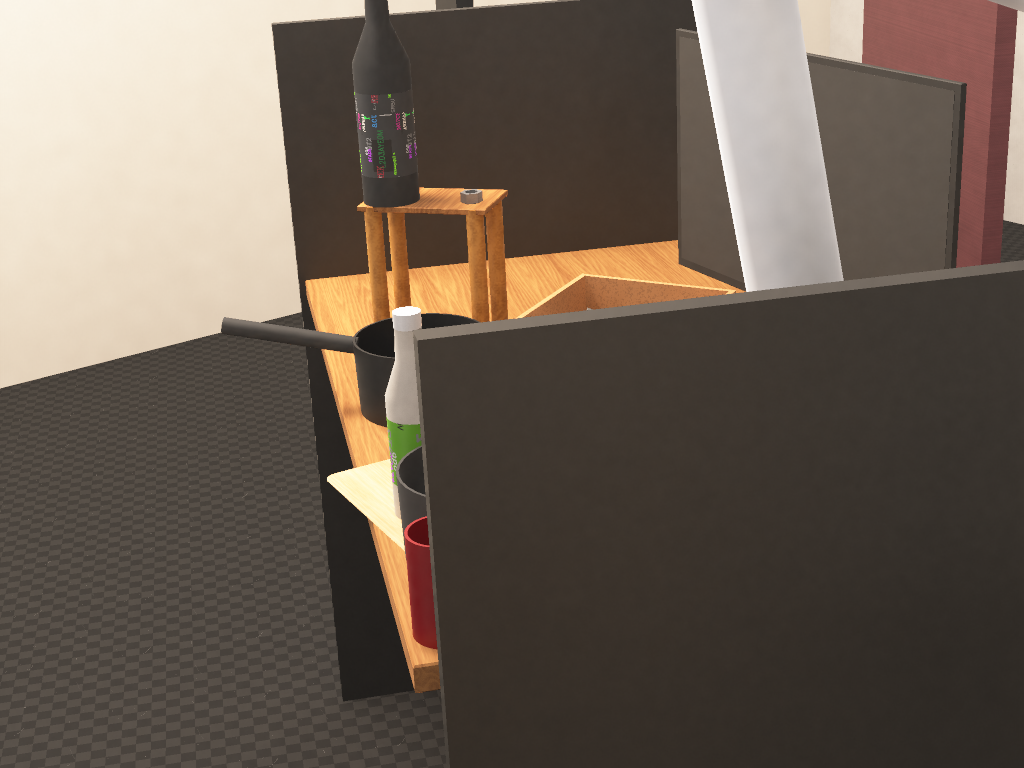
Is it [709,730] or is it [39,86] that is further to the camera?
[39,86]

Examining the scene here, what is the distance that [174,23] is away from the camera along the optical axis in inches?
172.92

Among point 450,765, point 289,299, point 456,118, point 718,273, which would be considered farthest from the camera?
point 289,299

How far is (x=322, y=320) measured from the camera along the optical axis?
2315 millimetres

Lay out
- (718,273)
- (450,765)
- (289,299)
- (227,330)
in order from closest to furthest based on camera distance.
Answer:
(450,765) < (227,330) < (718,273) < (289,299)

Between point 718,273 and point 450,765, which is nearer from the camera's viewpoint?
point 450,765

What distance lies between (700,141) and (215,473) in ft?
6.602

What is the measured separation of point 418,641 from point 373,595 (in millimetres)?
1321

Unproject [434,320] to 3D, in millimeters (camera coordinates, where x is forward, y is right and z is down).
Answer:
(2025, -102, -83)

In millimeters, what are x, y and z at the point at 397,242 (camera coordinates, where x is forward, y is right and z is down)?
(2157, -160, -198)

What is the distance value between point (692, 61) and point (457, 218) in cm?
58.5

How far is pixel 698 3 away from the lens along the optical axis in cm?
123.7

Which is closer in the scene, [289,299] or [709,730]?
[709,730]

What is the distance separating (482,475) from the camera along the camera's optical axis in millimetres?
1011

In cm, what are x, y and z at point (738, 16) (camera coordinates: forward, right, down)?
(121.7, 17.9, -29.0)

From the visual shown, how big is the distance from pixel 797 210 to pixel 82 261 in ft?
11.438

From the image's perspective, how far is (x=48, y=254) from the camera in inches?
171.78

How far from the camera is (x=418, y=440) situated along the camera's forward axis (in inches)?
64.22

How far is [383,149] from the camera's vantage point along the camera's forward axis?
2.018m

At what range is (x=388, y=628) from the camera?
2.766m

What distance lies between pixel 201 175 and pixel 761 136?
3.526m

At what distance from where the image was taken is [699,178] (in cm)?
211.7

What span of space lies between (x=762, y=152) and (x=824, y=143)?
0.644m
